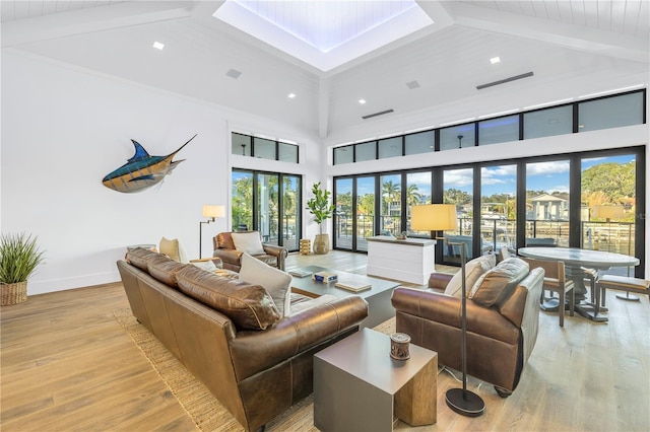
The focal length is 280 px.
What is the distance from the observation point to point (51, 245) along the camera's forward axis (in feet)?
14.7

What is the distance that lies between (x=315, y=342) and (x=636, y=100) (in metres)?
6.46

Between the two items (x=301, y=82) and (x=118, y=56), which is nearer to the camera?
(x=118, y=56)

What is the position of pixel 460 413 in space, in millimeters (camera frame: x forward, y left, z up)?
(1830, -873, -1271)

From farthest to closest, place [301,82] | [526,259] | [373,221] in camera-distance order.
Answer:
1. [373,221]
2. [301,82]
3. [526,259]

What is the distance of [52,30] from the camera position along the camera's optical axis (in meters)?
3.70

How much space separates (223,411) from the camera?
1.88m

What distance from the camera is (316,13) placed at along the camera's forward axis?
4.84 metres

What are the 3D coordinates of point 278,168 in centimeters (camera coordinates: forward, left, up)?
(784, 127, 130)

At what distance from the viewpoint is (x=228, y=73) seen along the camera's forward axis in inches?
225

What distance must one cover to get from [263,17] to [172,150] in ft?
9.89

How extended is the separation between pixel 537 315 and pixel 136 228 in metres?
6.06

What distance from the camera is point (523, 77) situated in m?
5.25

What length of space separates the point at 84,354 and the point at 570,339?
15.2 ft

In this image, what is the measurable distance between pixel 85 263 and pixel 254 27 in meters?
4.85

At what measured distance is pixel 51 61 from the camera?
14.5 feet

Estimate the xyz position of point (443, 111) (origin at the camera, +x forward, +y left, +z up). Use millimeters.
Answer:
(6434, -2677, 2378)

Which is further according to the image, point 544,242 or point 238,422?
point 544,242

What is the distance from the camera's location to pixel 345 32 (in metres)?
5.30

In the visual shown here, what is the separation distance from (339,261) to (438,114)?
4.17 m

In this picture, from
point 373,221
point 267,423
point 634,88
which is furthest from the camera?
point 373,221

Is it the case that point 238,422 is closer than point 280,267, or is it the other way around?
point 238,422

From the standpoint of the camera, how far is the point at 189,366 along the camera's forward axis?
2078mm
